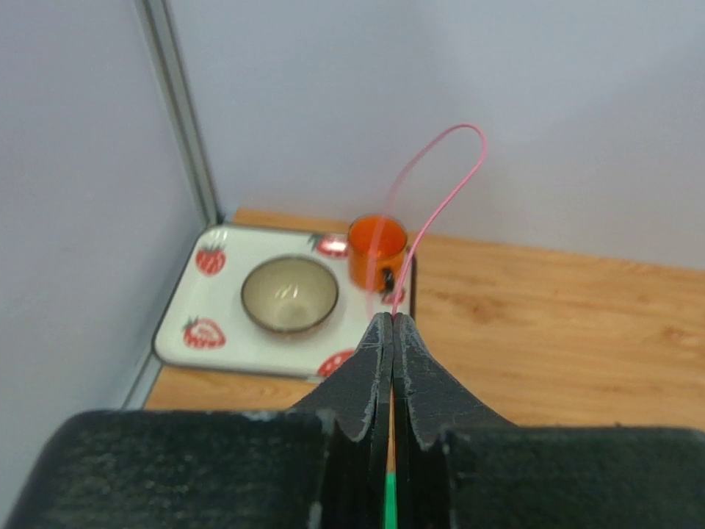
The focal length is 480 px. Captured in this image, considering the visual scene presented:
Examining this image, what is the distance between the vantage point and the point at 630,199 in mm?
705

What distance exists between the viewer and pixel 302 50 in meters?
0.629

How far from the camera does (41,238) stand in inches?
19.66

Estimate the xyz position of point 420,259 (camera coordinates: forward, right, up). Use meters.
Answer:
(0.788, 0.114, 0.008)

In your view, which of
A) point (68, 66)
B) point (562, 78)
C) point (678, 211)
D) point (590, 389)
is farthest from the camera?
point (678, 211)

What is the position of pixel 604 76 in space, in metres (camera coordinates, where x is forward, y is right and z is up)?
(0.578, 0.321, 0.240)

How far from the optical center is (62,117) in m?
0.503

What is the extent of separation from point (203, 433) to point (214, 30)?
27.34 inches

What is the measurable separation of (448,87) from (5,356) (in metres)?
0.579

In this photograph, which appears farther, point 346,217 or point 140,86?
point 346,217

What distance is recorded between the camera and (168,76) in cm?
66.6

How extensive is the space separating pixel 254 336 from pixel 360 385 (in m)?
0.613

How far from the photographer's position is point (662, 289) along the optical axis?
754mm

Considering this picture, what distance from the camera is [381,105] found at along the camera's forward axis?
2.189 feet

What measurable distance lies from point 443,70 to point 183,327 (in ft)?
1.632

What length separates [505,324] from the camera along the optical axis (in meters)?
0.704

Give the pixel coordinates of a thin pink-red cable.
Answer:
[468, 126]

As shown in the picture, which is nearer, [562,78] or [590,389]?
[562,78]
